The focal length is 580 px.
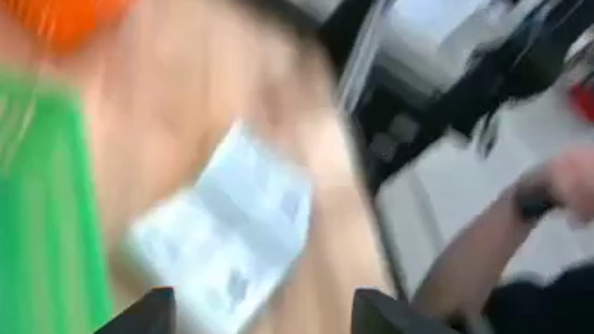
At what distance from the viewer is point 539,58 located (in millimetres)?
757

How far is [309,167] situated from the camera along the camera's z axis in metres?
0.524

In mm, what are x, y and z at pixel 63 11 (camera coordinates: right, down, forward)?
(-154, -103, 371)

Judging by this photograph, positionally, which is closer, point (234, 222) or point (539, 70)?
point (234, 222)

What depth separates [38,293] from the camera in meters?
0.248

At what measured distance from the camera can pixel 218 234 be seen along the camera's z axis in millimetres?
348

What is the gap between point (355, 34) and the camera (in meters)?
0.720

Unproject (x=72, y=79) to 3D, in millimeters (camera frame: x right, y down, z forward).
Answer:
(-152, -59, 377)

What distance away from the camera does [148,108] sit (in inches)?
16.36

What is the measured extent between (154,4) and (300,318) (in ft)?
1.023

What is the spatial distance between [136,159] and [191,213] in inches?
2.31

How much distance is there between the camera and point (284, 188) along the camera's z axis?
0.416 metres

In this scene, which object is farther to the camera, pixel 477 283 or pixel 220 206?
pixel 477 283

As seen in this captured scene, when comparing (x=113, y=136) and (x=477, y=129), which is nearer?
(x=113, y=136)

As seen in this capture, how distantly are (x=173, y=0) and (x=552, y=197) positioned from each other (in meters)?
0.365

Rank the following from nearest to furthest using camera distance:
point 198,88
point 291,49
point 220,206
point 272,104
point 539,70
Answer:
point 220,206 < point 198,88 < point 272,104 < point 291,49 < point 539,70

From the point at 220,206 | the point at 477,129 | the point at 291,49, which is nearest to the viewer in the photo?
the point at 220,206

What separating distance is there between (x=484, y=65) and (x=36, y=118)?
0.654 m

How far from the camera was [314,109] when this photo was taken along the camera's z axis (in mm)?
609

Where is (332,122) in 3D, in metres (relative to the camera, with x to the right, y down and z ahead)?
(0.034, -0.046, 0.620)

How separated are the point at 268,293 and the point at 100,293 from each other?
0.143 meters

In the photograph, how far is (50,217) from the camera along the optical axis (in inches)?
10.33

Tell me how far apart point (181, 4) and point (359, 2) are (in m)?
0.234
